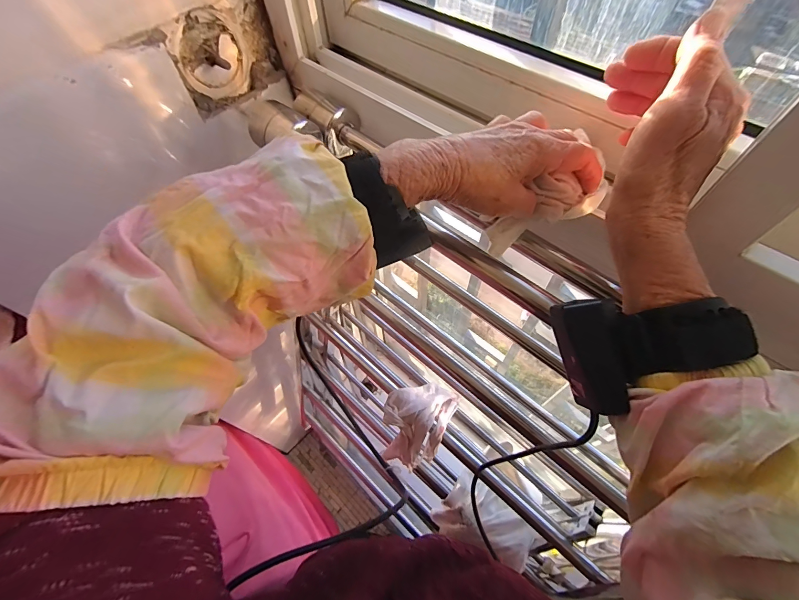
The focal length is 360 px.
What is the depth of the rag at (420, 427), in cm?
53.7
